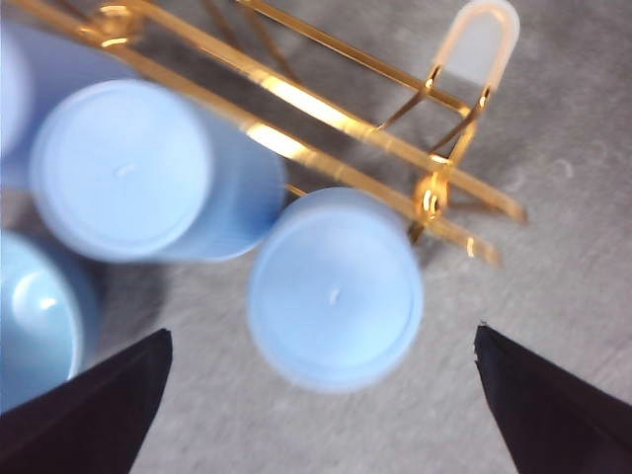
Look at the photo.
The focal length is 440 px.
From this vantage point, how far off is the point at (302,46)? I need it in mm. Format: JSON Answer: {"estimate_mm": 272}
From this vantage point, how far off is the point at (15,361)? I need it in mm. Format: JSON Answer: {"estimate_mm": 294}
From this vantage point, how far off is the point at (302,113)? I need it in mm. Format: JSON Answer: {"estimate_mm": 275}
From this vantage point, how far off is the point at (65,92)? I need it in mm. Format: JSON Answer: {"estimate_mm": 160}
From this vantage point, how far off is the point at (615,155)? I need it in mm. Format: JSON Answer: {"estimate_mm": 260}
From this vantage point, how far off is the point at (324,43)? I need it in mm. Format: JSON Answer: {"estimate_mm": 270}
